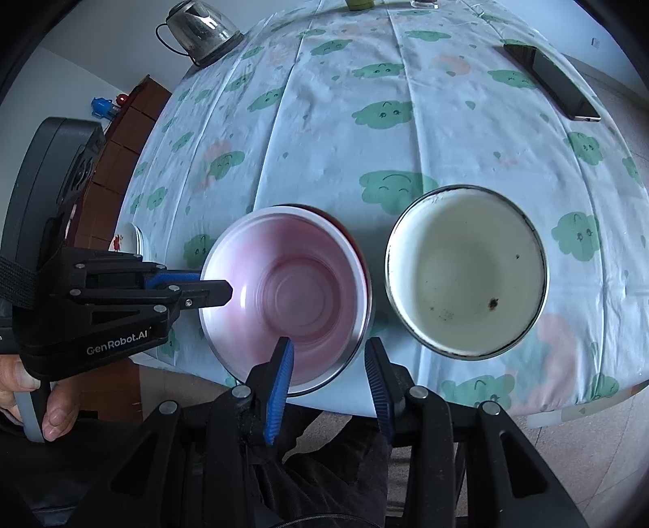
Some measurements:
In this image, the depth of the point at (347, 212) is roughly 0.213 metres.
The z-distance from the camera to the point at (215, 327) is 0.161 metres.
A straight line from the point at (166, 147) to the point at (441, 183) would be 0.531 metres long.
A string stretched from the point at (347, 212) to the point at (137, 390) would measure 2.344 metres.
